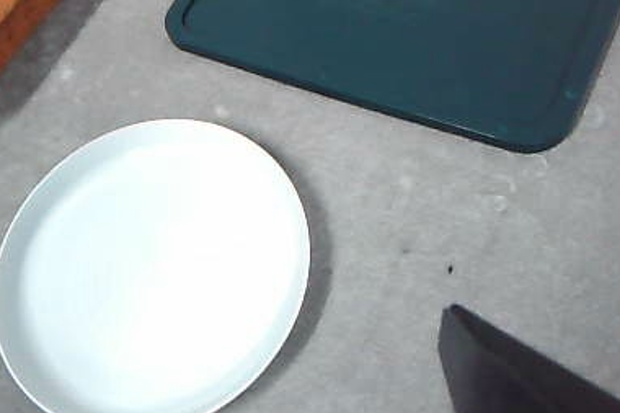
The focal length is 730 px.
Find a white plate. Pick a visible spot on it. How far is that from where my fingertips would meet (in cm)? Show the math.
Where the fingertips would meet: pixel (213, 331), depth ~ 12.3 cm
White plate: pixel (152, 266), depth ~ 42.1 cm
Ahead = object depth - fingertip depth = 42.1 - 12.3 = 29.8 cm
Right of the fingertips ~ -3.2 cm
Down from the fingertips ~ 3.5 cm
Total distance = sqrt(ahead**2 + right**2 + down**2) = sqrt(29.8**2 + (-3.2)**2 + 3.5**2) = 30.2 cm
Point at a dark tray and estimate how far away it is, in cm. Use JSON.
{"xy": [457, 18], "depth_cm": 45.1}
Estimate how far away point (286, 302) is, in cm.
38.5
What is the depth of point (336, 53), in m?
0.46
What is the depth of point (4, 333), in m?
0.41
